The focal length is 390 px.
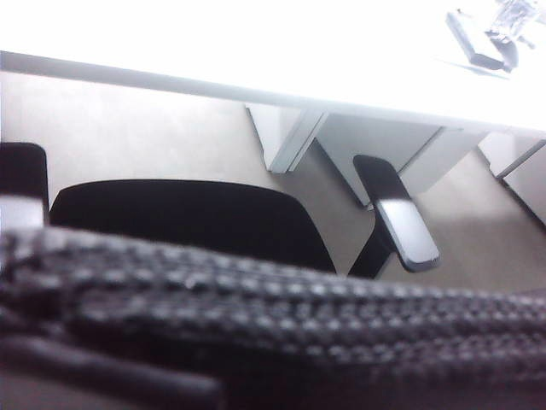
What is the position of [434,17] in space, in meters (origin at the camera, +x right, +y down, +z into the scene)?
(0.366, -0.447, 0.924)

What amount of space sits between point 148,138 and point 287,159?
0.513m

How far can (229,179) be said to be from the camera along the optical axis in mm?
1408

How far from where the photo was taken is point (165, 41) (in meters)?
0.460

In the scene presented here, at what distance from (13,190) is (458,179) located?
6.822ft

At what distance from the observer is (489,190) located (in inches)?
84.84

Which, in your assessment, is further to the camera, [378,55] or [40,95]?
[40,95]

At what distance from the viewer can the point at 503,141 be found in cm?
226.7

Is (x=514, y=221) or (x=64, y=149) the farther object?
(x=514, y=221)

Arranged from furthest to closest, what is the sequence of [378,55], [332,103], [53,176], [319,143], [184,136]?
1. [319,143]
2. [184,136]
3. [53,176]
4. [378,55]
5. [332,103]

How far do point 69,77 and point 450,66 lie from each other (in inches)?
27.00

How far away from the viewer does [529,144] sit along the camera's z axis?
7.092 feet

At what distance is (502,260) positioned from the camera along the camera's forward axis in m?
1.821

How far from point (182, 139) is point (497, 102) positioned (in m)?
1.038

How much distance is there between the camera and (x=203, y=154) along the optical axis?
143.4 centimetres

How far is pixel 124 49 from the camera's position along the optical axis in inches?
16.66

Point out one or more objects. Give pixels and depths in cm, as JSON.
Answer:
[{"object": "table", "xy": [255, 52], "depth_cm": 52.4}]

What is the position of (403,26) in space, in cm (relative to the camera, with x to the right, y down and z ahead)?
(25.6, -37.1, 80.6)
